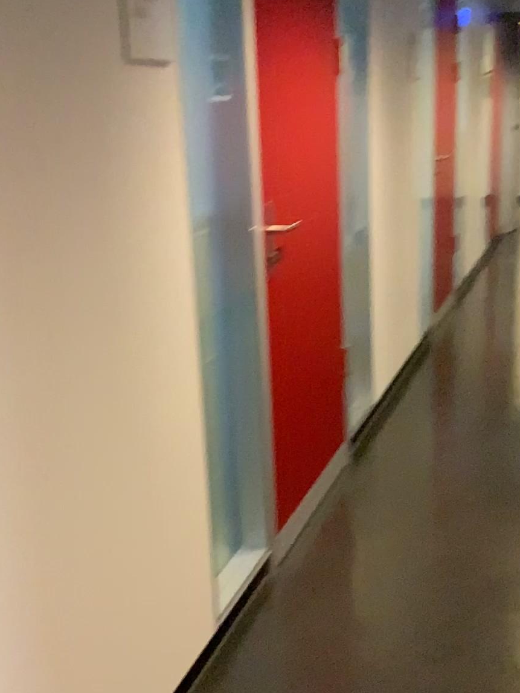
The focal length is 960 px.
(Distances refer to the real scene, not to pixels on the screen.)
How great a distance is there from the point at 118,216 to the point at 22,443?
20.3 inches

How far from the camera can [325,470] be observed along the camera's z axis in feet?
11.2

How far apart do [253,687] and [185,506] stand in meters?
0.50

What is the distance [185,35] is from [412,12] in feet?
8.48

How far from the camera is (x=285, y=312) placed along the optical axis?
301 centimetres

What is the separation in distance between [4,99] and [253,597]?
175 cm

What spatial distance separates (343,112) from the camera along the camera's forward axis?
3.64 meters

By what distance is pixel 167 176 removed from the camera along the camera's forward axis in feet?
6.88

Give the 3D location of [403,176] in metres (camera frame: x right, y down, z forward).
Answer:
(0.66, -0.79, 4.50)

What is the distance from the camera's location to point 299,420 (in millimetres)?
3169

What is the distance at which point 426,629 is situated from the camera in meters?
2.60

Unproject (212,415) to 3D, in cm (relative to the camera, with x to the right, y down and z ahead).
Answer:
(-13, 19, 257)

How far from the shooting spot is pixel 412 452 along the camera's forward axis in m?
3.99

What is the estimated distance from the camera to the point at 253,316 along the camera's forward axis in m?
2.82

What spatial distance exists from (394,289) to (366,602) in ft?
6.57

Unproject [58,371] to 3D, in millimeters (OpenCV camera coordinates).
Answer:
(-352, 43, 1685)

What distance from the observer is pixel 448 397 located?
4659 mm
